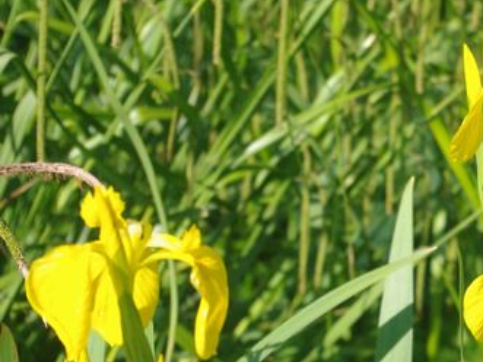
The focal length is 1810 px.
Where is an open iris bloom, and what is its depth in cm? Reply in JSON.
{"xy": [118, 276], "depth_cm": 80.1}
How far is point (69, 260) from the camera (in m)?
0.80
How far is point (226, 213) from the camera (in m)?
1.35
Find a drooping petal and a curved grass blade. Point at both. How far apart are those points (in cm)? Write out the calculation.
Drooping petal: at (200, 280), depth ~ 84.7 cm
Curved grass blade: at (288, 334), depth ~ 91.7 cm
Difference across the image ~ 4.4 cm
Depth difference = 91.7 - 84.7 = 7.0 cm
Distance = sqrt(difference across the image**2 + depth difference**2) = sqrt(4.4**2 + 7.0**2) = 8.3 cm
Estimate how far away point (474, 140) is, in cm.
87.4
